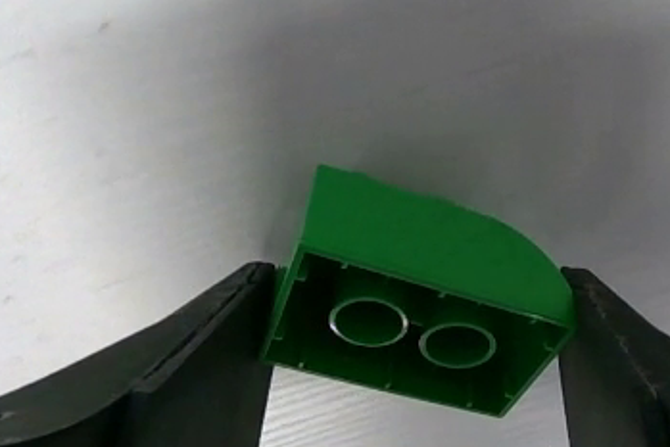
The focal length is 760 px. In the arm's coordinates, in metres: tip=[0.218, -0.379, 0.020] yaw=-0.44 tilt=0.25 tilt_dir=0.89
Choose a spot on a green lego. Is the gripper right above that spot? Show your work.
Green lego: at (409, 296)
Spot straight below the gripper: (417, 283)
Offset right in the picture ≈ -0.002 m
Offset up in the picture ≈ 0.010 m
Picture right, in the arm's axes = (cos(yaw), sin(yaw)) = (cos(-0.44), sin(-0.44)) = (0.905, -0.426)
Picture up, in the arm's axes = (-sin(yaw), cos(yaw)) = (0.426, 0.905)
Move = offset right × picture right + offset up × picture up = -0.002 × (0.905, -0.426) + 0.010 × (0.426, 0.905) = (0.002, 0.010) m
Target = tip + move = (0.218, -0.379) + (0.002, 0.010) = (0.220, -0.369) m
Distance to move = √(0.002² + 0.010²) = 0.010 m
Lined up (within 0.02 m)? 0.010 < 0.02, so yes
